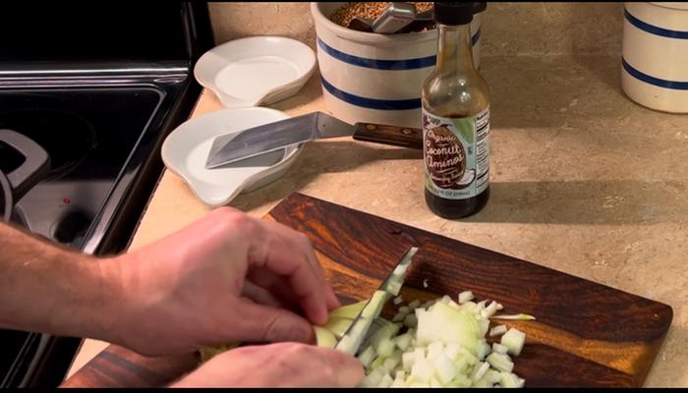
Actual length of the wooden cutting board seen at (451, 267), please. close to 46.5 centimeters
